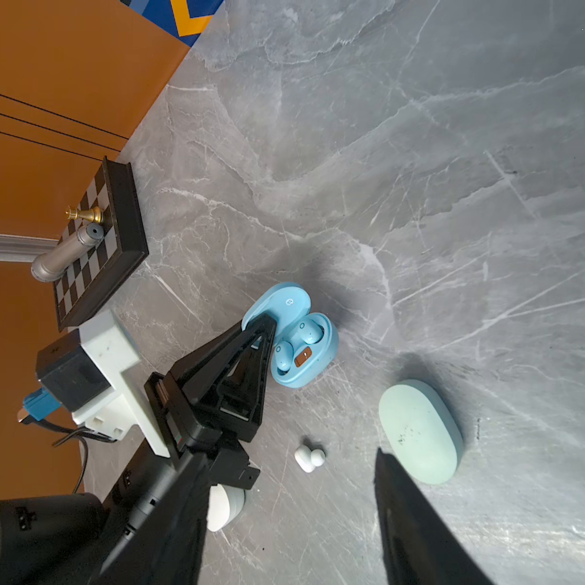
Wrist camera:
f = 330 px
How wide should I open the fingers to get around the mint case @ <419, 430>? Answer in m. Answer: I'd estimate 0.043 metres.
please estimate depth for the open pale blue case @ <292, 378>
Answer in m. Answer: Approximately 0.237 metres.
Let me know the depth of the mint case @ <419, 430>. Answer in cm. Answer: Somewhere near 20.7 centimetres.
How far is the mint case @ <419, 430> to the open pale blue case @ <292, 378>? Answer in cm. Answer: Roughly 8.9 centimetres in a straight line.
